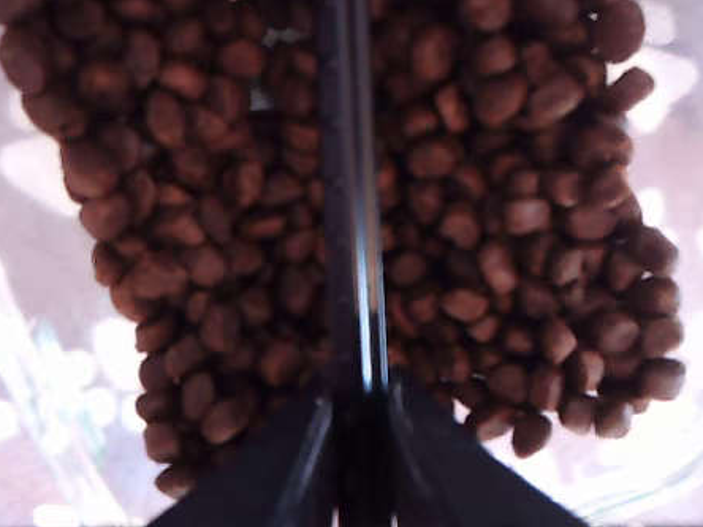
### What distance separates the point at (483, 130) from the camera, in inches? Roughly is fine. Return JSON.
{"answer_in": 5}

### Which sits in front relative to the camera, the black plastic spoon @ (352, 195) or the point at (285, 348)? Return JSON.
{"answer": "black plastic spoon @ (352, 195)"}

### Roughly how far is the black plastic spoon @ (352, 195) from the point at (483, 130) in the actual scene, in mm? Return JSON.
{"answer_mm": 36}

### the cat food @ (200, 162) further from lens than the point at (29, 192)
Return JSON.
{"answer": false}

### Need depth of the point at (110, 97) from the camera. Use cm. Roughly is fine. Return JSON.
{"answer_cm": 11}

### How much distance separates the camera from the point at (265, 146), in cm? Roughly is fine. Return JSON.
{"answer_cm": 14}

